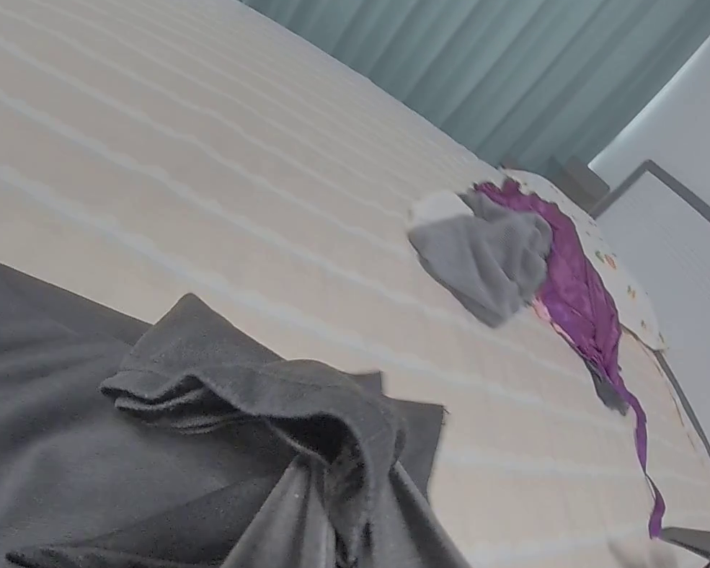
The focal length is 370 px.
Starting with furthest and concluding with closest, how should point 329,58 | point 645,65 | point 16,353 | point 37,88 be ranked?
point 645,65 → point 329,58 → point 37,88 → point 16,353

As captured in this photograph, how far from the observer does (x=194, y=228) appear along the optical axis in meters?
0.272

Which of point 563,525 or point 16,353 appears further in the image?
point 563,525

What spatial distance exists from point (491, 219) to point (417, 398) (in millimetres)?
332

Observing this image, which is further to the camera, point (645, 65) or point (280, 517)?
point (645, 65)

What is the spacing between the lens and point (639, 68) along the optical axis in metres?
1.256

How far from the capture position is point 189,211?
0.918 feet

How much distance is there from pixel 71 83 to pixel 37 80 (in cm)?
3.4

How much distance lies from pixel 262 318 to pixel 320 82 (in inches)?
26.42

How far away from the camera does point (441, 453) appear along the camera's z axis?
0.887 feet

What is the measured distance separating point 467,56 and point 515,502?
5.151 ft

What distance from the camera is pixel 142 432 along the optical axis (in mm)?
148

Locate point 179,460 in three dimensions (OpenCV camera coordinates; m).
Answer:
(-0.078, 0.080, 0.150)

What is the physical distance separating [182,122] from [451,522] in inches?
17.05

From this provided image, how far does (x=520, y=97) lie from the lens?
1.434m

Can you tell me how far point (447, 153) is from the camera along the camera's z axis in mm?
982

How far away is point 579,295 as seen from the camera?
1.887 feet

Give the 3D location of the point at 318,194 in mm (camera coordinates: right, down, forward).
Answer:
(-42, -100, 412)

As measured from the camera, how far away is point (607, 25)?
116.3 centimetres

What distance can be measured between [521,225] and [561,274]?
0.578 feet

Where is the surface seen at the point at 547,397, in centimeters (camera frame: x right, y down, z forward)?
(23.4, 14.0, 41.9)

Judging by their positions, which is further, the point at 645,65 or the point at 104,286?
the point at 645,65

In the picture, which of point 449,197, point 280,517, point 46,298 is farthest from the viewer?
point 449,197
